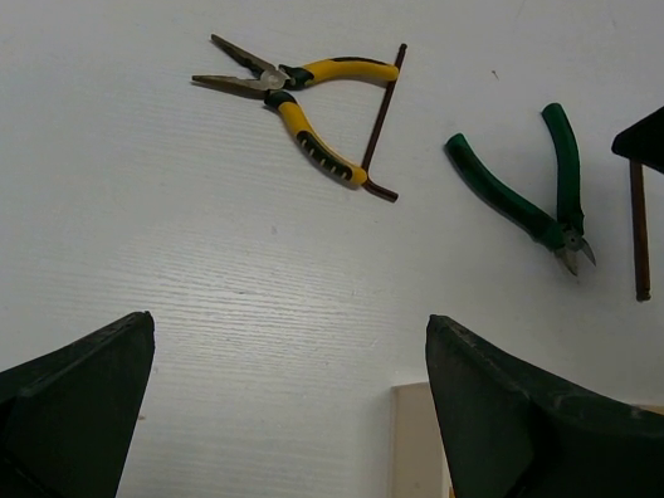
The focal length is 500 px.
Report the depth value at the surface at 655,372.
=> About 414 millimetres.
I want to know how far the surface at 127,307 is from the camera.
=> About 311 millimetres.
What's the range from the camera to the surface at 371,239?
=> Somewhere near 376 millimetres.
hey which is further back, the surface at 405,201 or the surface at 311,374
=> The surface at 405,201.
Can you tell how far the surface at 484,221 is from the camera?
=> I'd estimate 410 millimetres.
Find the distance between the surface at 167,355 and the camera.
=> That's 309 millimetres.
